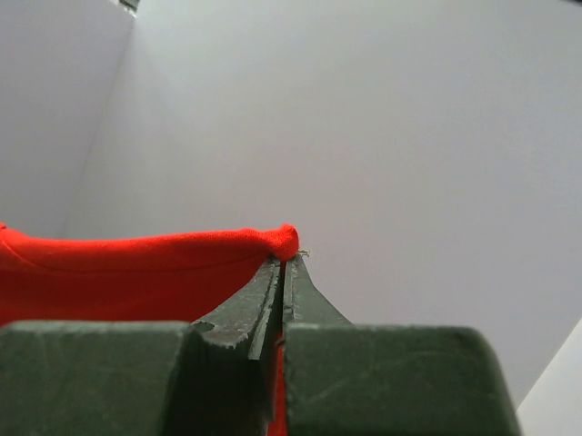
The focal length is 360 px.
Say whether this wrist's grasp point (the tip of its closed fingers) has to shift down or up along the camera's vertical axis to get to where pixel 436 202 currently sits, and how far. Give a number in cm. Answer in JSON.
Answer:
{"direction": "up", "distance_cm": 4.6}

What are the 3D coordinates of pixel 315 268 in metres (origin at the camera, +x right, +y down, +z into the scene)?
(0.037, 0.115, 0.786)

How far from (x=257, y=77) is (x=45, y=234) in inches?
30.20

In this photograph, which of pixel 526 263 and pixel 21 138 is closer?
pixel 526 263

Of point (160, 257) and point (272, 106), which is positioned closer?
point (160, 257)

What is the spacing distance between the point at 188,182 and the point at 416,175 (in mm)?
536

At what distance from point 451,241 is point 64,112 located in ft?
3.156

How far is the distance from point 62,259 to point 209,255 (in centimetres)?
6.9

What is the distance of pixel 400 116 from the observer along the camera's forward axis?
693 millimetres

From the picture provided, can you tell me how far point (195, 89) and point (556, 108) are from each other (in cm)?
74.3

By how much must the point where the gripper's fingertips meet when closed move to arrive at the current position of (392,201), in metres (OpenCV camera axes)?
(0.193, -0.048, 0.565)

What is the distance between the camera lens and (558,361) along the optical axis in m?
0.633

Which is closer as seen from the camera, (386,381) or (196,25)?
(386,381)

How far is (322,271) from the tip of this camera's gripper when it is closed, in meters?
0.641

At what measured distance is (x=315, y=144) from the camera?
2.493ft

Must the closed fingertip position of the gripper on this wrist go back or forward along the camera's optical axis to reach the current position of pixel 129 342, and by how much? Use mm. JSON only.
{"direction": "back", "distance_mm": 116}

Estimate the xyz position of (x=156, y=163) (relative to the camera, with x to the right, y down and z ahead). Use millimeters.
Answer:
(-362, -134, 913)

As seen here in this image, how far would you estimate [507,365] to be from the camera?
670 mm

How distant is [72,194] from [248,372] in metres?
1.180

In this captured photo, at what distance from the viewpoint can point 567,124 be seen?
1.979ft

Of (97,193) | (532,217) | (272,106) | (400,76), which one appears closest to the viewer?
(532,217)

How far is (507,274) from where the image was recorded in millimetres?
655

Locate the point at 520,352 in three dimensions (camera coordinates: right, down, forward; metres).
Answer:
(0.416, 0.256, 0.661)

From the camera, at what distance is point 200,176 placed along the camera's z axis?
86.9 cm

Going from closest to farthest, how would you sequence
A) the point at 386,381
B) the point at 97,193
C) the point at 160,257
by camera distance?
the point at 386,381, the point at 160,257, the point at 97,193

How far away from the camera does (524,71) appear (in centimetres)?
61.6

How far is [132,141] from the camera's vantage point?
936 millimetres
